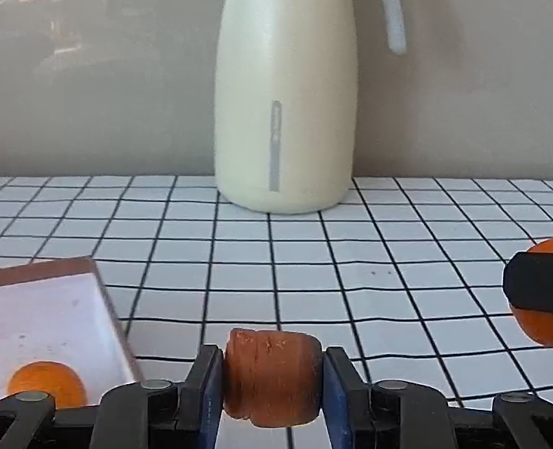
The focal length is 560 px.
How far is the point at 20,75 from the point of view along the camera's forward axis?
580mm

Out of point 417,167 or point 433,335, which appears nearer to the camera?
point 433,335

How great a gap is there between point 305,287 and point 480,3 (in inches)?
15.73

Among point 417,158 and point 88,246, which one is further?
point 417,158

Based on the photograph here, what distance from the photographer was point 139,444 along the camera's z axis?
0.08 meters

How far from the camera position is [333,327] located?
0.35 meters

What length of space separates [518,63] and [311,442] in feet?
1.71

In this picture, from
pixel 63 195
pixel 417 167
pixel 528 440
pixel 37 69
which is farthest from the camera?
pixel 417 167

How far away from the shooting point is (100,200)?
529mm

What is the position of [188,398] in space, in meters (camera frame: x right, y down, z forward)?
(-0.017, 0.034, 0.106)

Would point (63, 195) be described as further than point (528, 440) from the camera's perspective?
Yes

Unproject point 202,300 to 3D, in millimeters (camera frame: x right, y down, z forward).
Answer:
(-50, 51, 375)

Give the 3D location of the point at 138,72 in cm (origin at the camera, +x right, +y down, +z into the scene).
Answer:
(-14.9, -16.5, 58.6)

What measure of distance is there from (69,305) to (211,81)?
343 mm

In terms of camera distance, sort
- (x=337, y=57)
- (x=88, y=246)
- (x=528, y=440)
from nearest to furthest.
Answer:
(x=528, y=440) → (x=88, y=246) → (x=337, y=57)

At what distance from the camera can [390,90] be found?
60.4 centimetres

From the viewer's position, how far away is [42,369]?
0.24 meters

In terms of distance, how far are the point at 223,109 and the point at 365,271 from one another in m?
0.19

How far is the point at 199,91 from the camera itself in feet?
1.96

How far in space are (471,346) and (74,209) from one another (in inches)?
14.44

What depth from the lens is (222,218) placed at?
1.635ft

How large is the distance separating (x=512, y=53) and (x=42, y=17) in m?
0.53

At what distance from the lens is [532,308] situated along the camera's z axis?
6.46 inches
